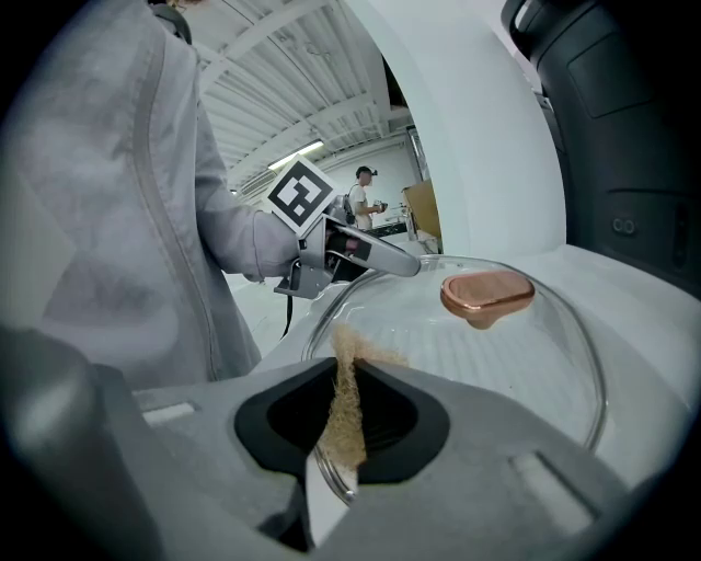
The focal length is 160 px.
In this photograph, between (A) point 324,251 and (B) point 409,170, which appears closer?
(A) point 324,251

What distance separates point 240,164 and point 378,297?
394.0 centimetres

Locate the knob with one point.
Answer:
(486, 295)

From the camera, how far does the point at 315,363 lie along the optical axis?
9.7 cm

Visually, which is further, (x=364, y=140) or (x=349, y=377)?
(x=364, y=140)

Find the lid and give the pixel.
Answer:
(494, 361)

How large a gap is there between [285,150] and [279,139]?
0.35 m

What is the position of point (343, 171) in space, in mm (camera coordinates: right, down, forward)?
(-100, -2379, 3413)

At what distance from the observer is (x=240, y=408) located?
4.4 centimetres

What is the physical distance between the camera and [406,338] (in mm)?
202

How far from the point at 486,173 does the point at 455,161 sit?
6.0cm

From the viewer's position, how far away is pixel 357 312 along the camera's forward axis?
258 mm

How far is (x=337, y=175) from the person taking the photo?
11.397 feet

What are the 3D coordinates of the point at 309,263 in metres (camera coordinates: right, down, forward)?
(-0.044, -0.014, 0.189)

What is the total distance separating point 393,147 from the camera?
297.8 centimetres

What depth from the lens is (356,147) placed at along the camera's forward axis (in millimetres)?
3077

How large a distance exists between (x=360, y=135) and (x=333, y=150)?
72.6 cm

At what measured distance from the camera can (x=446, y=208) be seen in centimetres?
35.8

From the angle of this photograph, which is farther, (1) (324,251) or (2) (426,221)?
(2) (426,221)
